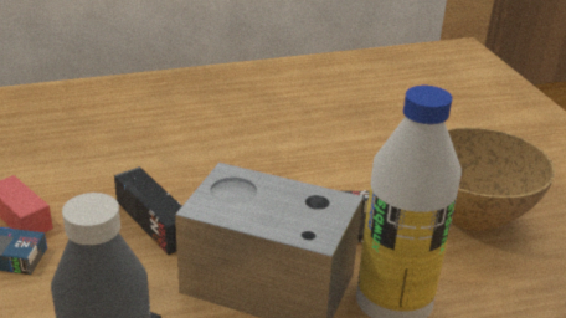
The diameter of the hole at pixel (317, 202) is 0.7 inches.
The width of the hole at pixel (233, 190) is 1.4 inches.
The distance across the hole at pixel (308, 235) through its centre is 0.4 inches.
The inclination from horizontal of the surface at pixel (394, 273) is 90 deg.
